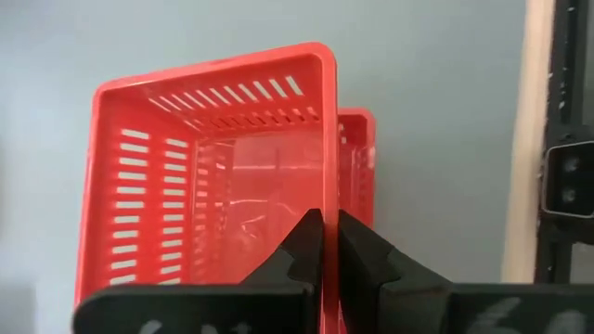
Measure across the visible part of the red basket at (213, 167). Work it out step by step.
True size ≈ 14.1 cm
Opposite edges: (87, 165), (372, 192)
Size in pixels = √((372 − 87)² + (192 − 165)²) = 286 px
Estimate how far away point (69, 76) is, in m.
0.30
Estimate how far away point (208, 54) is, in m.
0.27
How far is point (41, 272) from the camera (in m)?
0.29
